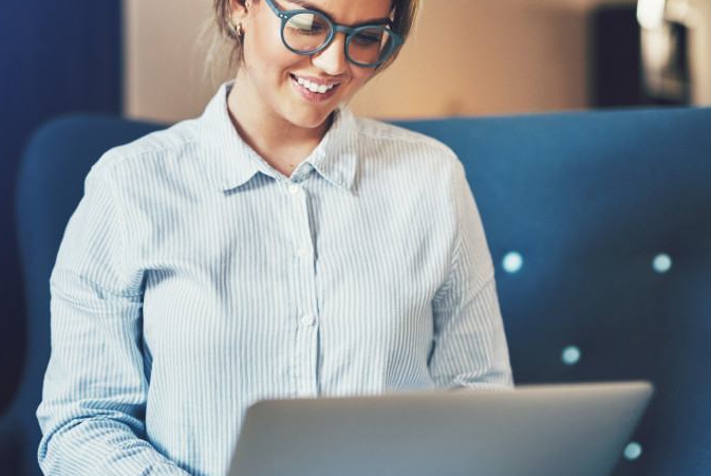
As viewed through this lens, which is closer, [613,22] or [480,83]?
[480,83]

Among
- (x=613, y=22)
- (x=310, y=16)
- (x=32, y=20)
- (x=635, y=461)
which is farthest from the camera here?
(x=613, y=22)

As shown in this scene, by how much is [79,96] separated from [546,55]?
1.35 m

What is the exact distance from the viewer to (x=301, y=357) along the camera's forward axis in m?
1.08

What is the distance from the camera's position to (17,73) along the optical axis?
196 centimetres

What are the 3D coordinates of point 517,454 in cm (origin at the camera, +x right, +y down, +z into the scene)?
(13, 17, 81)

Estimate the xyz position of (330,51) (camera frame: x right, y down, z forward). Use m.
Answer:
(-0.03, -0.19, 1.08)

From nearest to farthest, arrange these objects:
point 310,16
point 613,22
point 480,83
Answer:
point 310,16 < point 480,83 < point 613,22

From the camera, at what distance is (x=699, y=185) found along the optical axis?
1.42 meters

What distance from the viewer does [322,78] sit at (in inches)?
43.2

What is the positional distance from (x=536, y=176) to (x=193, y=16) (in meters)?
0.54

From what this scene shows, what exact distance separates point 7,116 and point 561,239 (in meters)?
1.07

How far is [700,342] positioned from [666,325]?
0.16ft

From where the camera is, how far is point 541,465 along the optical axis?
2.73 ft

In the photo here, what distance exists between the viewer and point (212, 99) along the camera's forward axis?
1.21m

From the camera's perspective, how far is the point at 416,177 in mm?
1209

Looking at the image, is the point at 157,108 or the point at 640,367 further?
the point at 157,108

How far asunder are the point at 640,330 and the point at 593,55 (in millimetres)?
1599

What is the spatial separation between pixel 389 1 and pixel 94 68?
3.75ft

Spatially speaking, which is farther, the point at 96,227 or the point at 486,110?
the point at 486,110

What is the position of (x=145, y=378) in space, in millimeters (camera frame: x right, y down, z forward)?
(-226, 150, 1108)

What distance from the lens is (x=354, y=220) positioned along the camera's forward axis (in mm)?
1150

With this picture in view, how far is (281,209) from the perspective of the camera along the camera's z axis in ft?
3.72
